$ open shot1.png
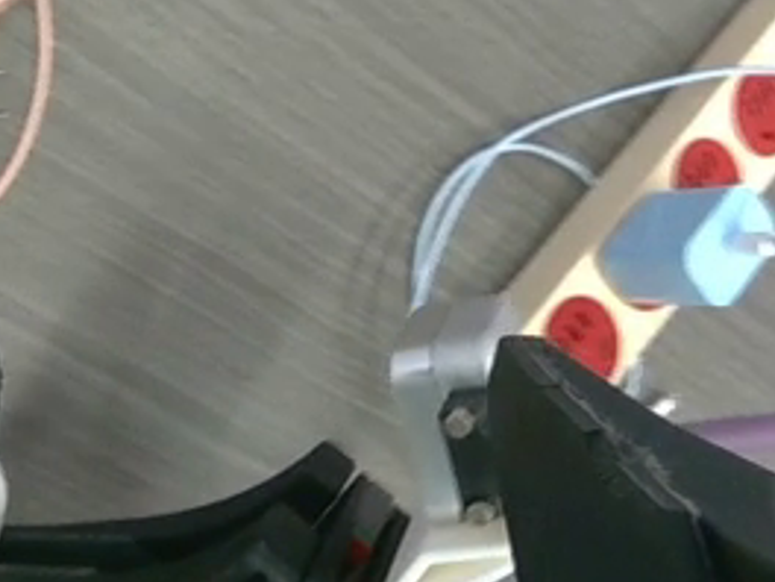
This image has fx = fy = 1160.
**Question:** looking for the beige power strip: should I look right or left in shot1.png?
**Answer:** right

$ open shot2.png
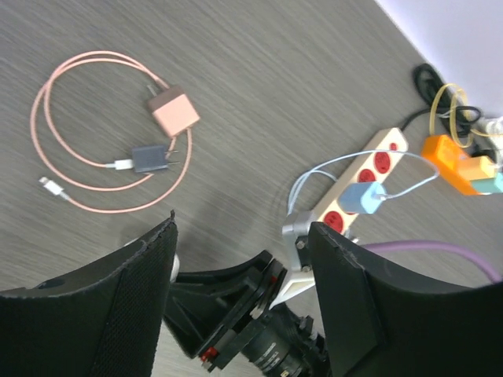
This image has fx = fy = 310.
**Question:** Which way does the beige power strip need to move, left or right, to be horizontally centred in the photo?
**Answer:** left

